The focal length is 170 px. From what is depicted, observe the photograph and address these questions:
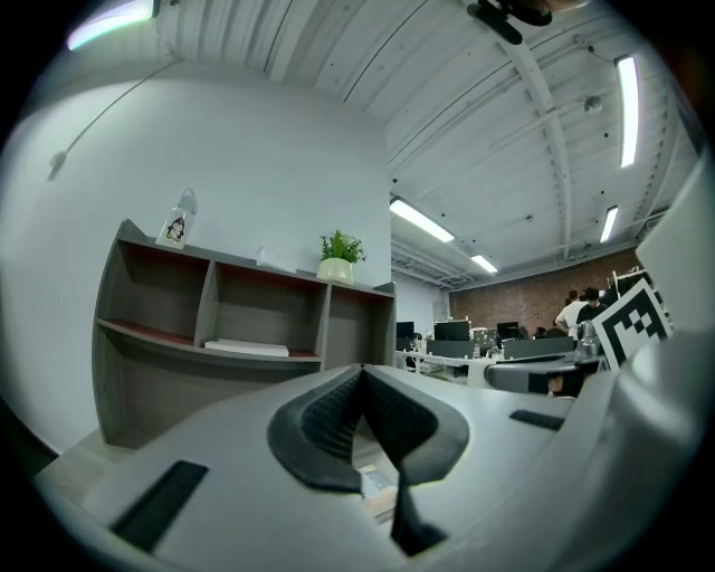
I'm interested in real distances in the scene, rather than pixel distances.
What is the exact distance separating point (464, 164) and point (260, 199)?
2003 mm

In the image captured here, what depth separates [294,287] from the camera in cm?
48.7

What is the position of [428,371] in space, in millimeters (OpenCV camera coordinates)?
(1128, 1386, 2411)

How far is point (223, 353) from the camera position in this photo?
291 millimetres

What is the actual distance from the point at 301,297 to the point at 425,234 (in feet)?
8.99

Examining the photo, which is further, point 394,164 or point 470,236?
point 470,236

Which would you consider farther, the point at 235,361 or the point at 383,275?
the point at 383,275

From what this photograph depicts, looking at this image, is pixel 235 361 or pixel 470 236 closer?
pixel 235 361

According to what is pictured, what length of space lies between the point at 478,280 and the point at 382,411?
210.61 inches

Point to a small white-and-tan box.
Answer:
(375,482)

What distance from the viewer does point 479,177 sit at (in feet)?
4.93

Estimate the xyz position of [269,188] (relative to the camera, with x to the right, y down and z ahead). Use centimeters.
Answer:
(-32.6, -35.9, 53.4)

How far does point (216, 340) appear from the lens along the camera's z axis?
33.6 centimetres

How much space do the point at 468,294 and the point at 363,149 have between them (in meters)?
4.92

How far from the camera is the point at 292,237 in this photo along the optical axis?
0.55 m

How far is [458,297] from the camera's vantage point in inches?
183.62

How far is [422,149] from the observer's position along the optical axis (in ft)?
4.42

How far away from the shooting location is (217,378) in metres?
0.35
